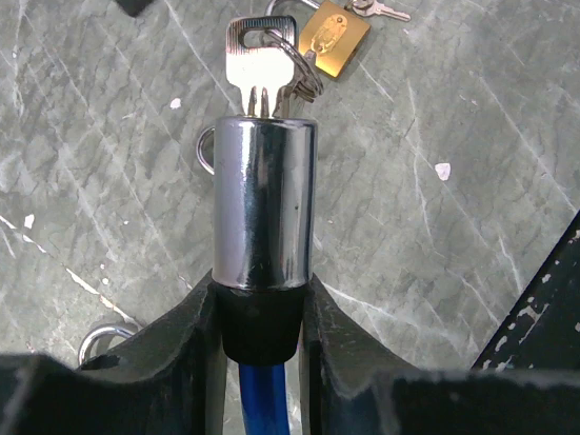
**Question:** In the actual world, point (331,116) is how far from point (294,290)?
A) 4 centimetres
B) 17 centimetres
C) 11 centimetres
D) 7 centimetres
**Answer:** B)

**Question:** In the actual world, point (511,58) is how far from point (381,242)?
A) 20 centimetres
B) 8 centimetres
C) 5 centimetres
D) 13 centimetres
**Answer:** D)

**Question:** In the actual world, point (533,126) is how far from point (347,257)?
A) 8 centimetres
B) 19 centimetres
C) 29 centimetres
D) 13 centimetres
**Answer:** D)

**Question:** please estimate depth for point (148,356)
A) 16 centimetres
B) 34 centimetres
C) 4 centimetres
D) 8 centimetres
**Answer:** D)

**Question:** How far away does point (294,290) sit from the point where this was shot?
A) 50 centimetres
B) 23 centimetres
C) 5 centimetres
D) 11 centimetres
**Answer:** D)

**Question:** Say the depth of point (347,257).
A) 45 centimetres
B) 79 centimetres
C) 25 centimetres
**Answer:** C)

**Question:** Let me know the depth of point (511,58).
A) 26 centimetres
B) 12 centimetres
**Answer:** A)

